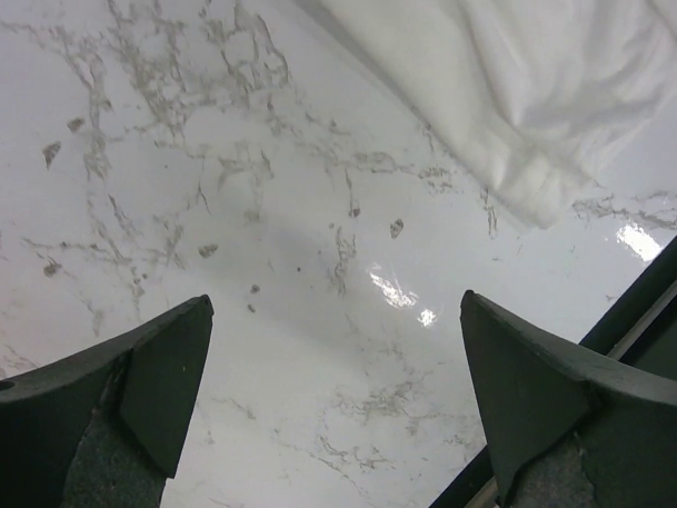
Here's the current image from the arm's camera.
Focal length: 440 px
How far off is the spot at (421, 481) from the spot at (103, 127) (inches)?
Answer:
11.3 inches
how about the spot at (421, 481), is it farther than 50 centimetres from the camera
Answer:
no
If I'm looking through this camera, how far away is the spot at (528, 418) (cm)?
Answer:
9.7 centimetres
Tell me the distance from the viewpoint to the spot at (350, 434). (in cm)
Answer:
27.7 centimetres
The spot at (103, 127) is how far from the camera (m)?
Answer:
0.218 metres
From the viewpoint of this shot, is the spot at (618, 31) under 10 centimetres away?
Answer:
no
